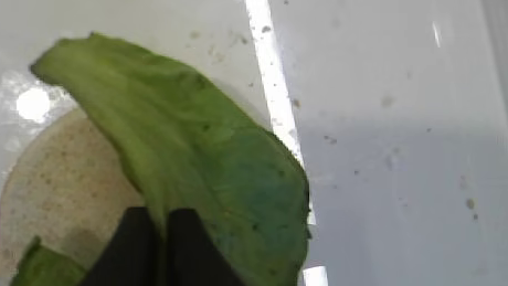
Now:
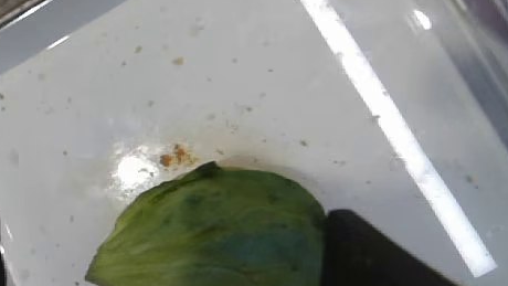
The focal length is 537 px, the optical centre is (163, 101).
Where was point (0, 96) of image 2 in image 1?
out of view
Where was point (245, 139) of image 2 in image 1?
[227, 75]
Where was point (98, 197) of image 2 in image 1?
[17, 87]
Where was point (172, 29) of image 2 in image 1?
out of view
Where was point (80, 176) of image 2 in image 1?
[0, 53]
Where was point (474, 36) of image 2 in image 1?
out of view
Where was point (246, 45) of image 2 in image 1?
out of view
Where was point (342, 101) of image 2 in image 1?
[356, 67]
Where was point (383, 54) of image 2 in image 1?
[422, 28]
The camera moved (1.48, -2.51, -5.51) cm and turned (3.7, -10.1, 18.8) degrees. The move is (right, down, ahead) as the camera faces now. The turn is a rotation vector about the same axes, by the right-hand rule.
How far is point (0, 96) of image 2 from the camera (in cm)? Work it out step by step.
Match in image 1: out of view, so can't triangulate
Depth: about 25.9 cm
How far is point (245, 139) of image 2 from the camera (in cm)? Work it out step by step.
Match in image 1: (227, 75)
Lens distortion: small
Corrected for the turn = (227, 75) rotated by (-3.7, 10.1, -18.8) degrees = (317, 73)
Disparity in x = 317 - 245 = 72 px
Pixels from centre = 317 - 163 = 154 px
Depth = (focal length * move right - pixels from centre * move ahead) / disparity = (537 * 1.48 - 154 * (-5.51)) / 72 = (794.76 - (-848.54)) / 72 = 1643.3 / 72 = 22.8 cm
